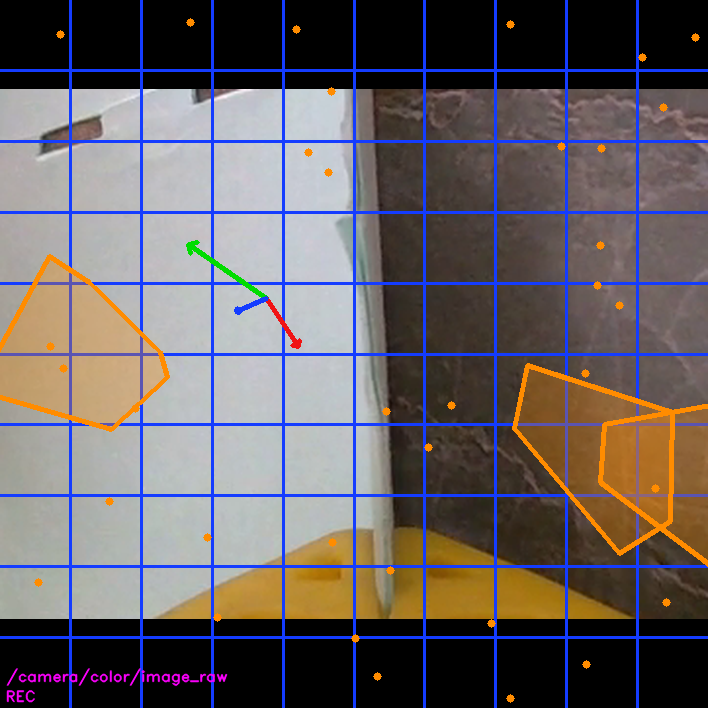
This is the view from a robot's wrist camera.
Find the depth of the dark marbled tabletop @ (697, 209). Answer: 9.3 cm
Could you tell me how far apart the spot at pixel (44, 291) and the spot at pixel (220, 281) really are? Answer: 4.7 cm
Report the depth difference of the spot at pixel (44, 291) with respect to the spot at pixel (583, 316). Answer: 5.7 cm
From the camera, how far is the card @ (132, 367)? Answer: 14.3 cm
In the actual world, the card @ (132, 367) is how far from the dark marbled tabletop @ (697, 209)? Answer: 10.0 cm
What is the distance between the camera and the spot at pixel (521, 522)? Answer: 10.5 cm
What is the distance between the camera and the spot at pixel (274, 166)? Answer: 12.8 cm
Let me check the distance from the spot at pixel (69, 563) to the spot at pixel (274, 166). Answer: 8.3 cm
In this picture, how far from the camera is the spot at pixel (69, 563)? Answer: 14.8 cm
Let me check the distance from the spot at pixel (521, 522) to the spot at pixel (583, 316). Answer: 2.9 cm
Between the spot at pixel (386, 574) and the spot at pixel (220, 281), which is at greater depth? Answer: The spot at pixel (220, 281)
